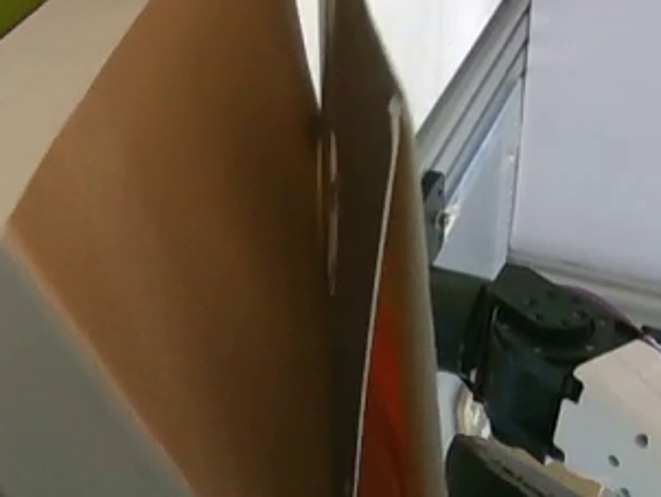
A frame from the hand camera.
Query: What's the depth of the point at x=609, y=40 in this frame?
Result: Around 0.736 metres.
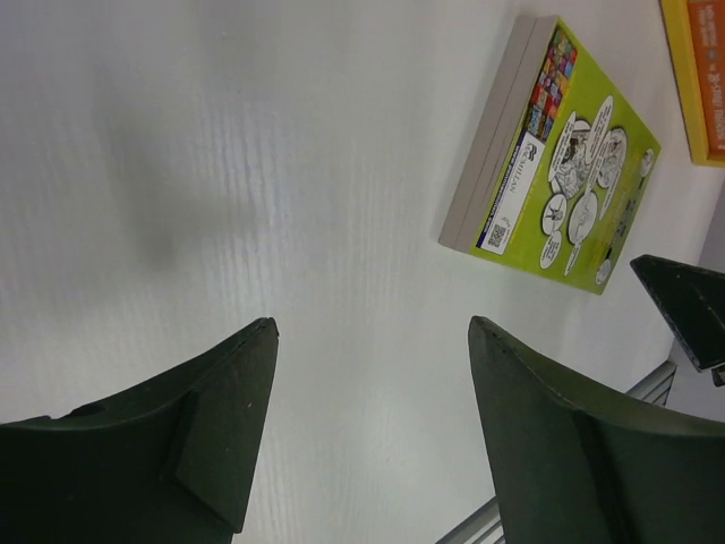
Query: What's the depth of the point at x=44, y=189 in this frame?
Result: Around 0.135 metres.
